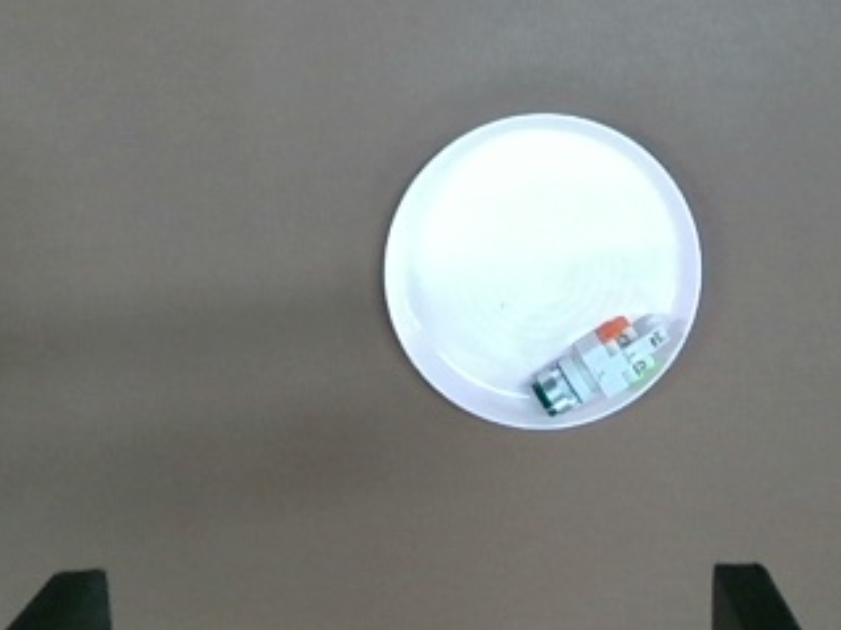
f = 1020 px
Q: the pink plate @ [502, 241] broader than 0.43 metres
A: No.
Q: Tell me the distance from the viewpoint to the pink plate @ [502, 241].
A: I'd estimate 609 millimetres.
